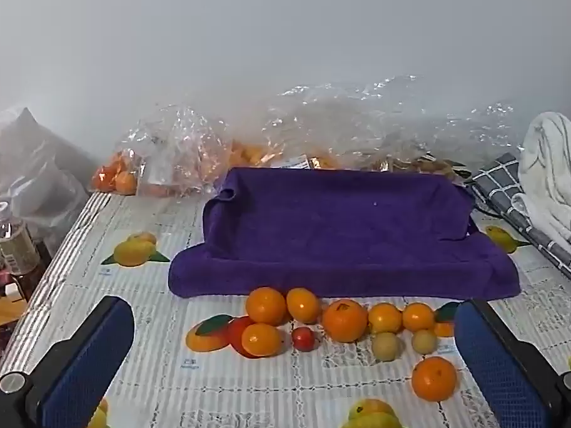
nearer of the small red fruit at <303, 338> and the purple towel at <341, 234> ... The small red fruit.
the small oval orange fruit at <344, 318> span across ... 1.7 inches.
